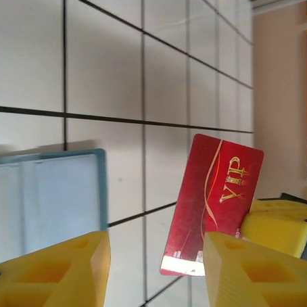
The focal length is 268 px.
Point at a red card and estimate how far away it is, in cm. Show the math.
Pixel: (212, 206)
Opposite edges: (195, 275), (230, 141)
Size in pixels = sqrt((230 - 195)^2 + (275 - 141)^2) = 138 px
Actual size ≈ 8.3 cm
Distance = focal length * actual size / size in pixels = 268 * 8.3 / 138 = 16.1 cm
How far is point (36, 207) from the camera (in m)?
0.19
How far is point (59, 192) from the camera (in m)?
0.20
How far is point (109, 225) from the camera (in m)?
0.25
